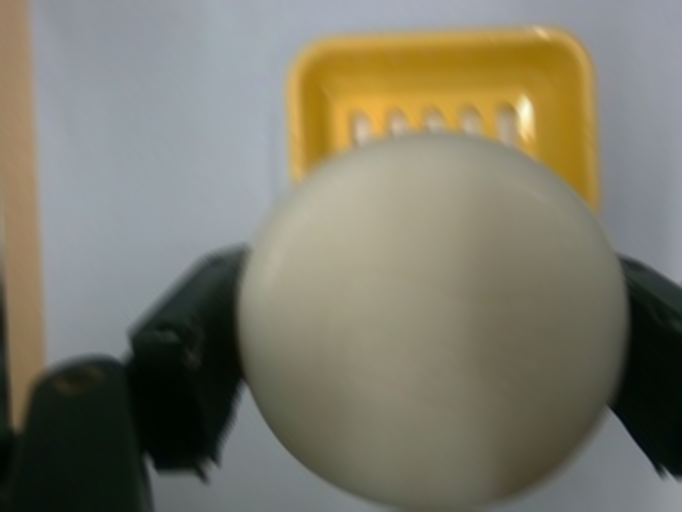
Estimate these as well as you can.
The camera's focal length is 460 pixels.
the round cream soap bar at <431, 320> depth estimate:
7.2 cm
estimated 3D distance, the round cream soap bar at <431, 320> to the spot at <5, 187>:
26.4 cm
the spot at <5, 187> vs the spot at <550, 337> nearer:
The spot at <550, 337>
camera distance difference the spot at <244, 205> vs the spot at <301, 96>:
3.5 cm
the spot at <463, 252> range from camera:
7.1 cm
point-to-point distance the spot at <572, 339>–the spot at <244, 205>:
18.3 cm
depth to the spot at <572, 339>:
7.2 cm
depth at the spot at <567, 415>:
7.3 cm
